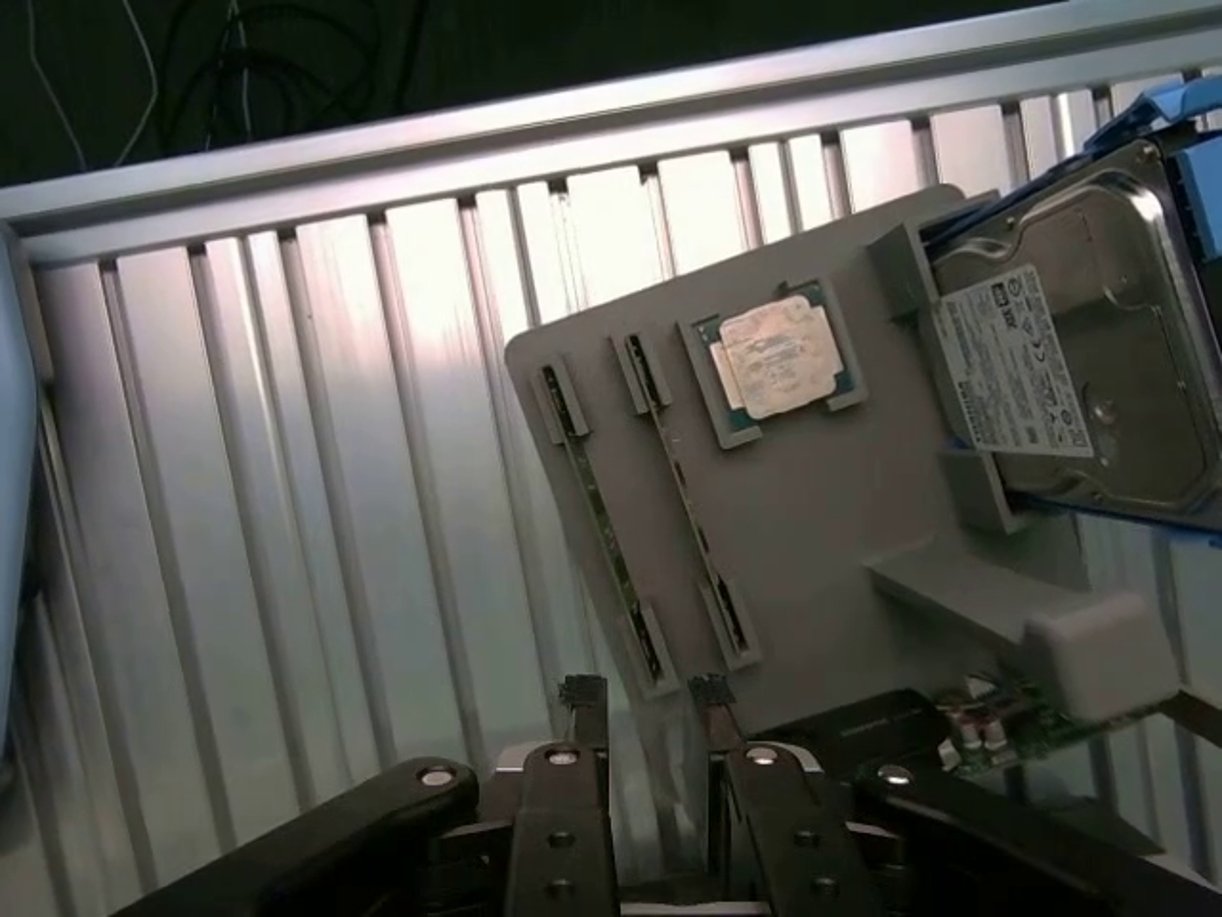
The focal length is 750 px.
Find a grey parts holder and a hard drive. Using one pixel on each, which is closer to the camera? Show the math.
Grey parts holder: at (808, 554), depth ≈ 32.5 cm
Hard drive: at (1072, 342), depth ≈ 21.9 cm
Depths: 21.9 < 32.5
Answer: hard drive
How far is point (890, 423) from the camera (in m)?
0.322
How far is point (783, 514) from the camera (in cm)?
32.4
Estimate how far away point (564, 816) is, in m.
0.090
